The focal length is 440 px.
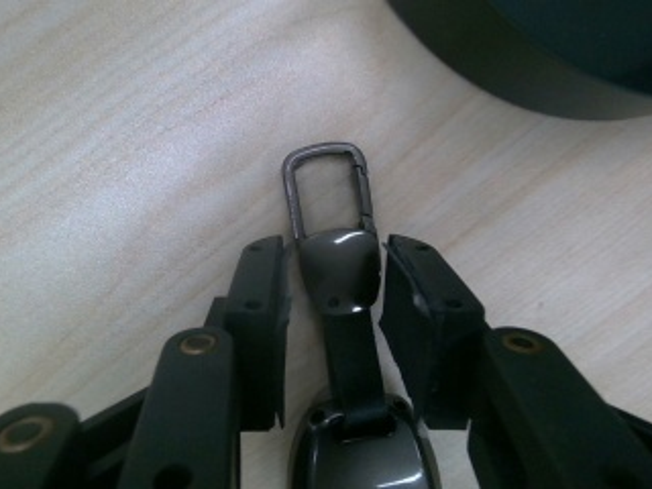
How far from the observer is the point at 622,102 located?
103 mm

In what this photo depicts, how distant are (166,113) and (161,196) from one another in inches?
0.81

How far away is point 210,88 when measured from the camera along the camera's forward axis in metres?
0.107

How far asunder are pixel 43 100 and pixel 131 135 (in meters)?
0.022

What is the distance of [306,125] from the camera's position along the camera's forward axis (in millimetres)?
112

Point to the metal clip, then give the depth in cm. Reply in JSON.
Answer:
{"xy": [327, 190], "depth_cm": 11.5}

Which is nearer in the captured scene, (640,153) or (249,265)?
(249,265)

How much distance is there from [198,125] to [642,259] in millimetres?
131

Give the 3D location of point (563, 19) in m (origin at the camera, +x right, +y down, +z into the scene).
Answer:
(0.062, -0.059, 0.120)

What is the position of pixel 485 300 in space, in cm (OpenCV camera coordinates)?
(4.5, 1.6, 12.8)

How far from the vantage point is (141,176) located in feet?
0.350

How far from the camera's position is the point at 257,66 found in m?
0.108

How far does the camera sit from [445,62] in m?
0.115

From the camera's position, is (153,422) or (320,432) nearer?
(153,422)

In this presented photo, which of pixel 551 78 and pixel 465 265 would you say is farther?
pixel 465 265

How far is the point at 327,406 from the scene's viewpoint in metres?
0.093

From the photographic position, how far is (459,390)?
0.078m
